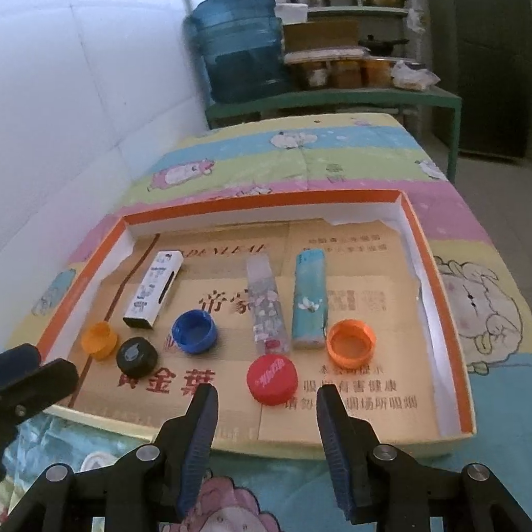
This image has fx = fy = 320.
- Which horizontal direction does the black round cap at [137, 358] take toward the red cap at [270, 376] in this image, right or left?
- Right.
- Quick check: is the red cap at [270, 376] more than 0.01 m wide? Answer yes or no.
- Yes.
